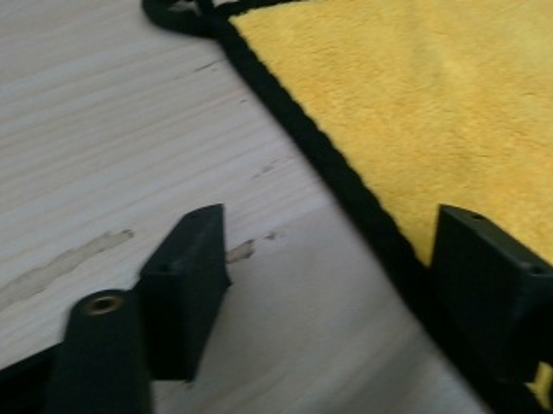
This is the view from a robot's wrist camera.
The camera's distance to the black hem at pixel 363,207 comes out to 4.7 in.
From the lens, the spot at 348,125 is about 5.4 in away.
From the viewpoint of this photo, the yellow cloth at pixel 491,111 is 5.5 in away.
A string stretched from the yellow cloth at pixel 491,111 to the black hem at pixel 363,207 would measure 2.7 in.
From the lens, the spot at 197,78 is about 6.1 in away.
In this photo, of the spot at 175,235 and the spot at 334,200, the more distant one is the spot at 334,200.
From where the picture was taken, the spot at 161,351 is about 2.7 in away.
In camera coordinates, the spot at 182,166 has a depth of 5.2 in.
